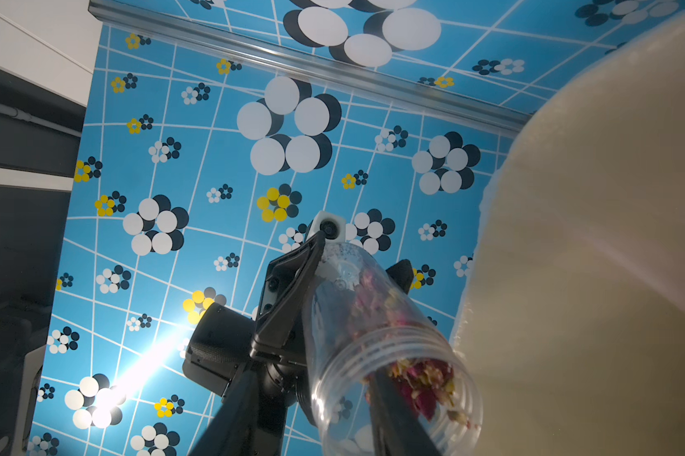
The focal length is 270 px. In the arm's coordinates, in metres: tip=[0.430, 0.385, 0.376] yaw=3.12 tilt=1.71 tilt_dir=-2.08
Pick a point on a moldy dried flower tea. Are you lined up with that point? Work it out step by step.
Moldy dried flower tea: pixel (421, 382)
Going straight down, the gripper lands at: (449, 435)
Gap right in the image: about 0.012 m, ignoring height (the point only appears left of the landing spot because of the viewpoint)
Gap up in the image: about 0.001 m
Image right, in the arm's axes = (cos(yaw), sin(yaw)) = (cos(3.12), sin(3.12)) = (-1.000, 0.022)
Image up, in the arm's axes = (-sin(yaw), cos(yaw)) = (-0.022, -1.000)
Move = gap right * image right + gap up * image up = 0.012 * (-1.000, 0.022) + 0.001 * (-0.022, -1.000) = (-0.012, -0.001) m
Goal = tip + move = (0.430, 0.385) + (-0.012, -0.001) = (0.418, 0.384) m
Distance to move = sqrt((-0.012)^2 + (-0.001)^2) = 0.012 m
Lined up (within 0.02 m)? 0.012 < 0.02, so yes
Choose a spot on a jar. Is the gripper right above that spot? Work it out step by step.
Jar: pixel (375, 330)
Going straight down, the gripper lands at: (449, 435)
Gap right in the image: about 0.021 m, ignoring height (the point only appears left of the landing spot because of the viewpoint)
Gap up in the image: about 0.013 m
Image right, in the arm's axes = (cos(yaw), sin(yaw)) = (cos(3.12), sin(3.12)) = (-1.000, 0.022)
Image up, in the arm's axes = (-sin(yaw), cos(yaw)) = (-0.022, -1.000)
Move = gap right * image right + gap up * image up = 0.021 * (-1.000, 0.022) + 0.013 * (-0.022, -1.000) = (-0.021, -0.013) m
Goal = tip + move = (0.430, 0.385) + (-0.021, -0.013) = (0.409, 0.372) m
Distance to move = sqrt((-0.021)^2 + (-0.013)^2) = 0.025 m
Lined up (within 0.02 m)? 0.025 >= 0.02, so no
